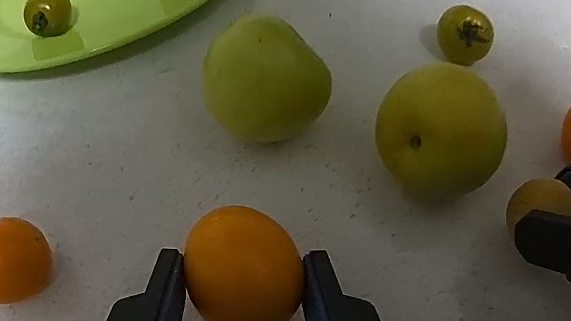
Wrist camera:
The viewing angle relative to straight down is 35 degrees.
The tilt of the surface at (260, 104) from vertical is 27 degrees.
